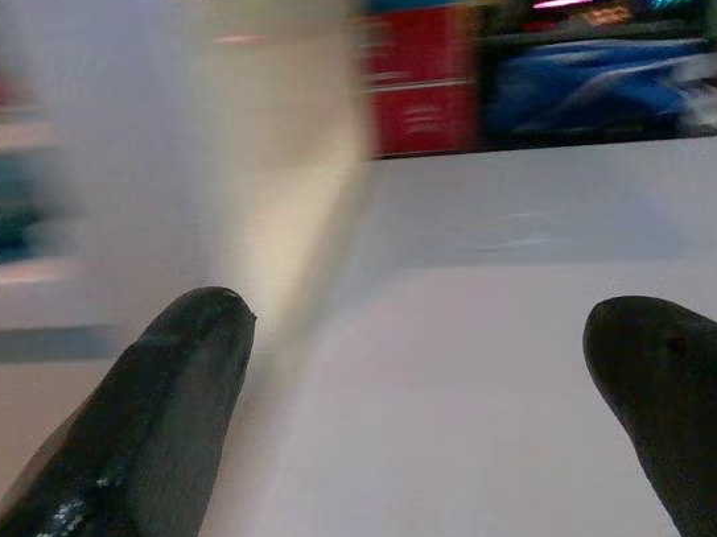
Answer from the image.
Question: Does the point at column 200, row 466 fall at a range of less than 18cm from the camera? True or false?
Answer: True

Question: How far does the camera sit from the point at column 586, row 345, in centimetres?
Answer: 10.2

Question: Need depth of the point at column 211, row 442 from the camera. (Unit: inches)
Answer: 3.3

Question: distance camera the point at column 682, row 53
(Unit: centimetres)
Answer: 83.7

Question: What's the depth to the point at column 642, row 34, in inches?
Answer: 33.4

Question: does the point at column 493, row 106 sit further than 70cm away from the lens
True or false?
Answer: True

